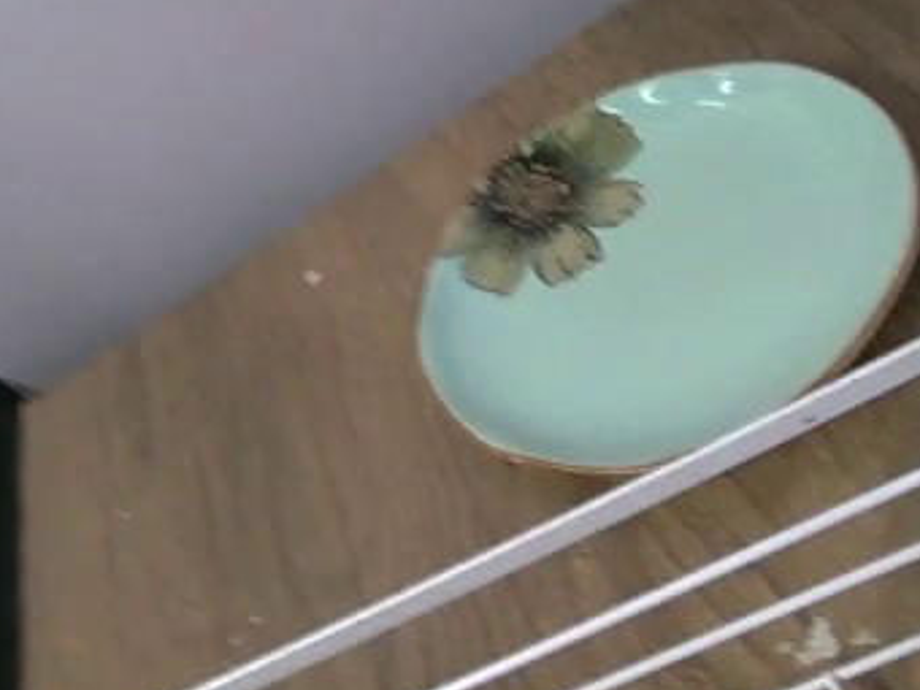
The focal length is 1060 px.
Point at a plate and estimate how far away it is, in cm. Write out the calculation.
Location: (761, 263)
Edges: (432, 381), (904, 145)
Apparent span = √((904 - 432)² + (381 - 145)²) = 528 px
Real span ≈ 19.4 cm
Distance from the camera = focal length × real span / apparent span = 1060 × 19.4 / 528 = 38.9 cm
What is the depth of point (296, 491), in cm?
47.6
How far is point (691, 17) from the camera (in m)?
0.507
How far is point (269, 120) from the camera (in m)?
0.622
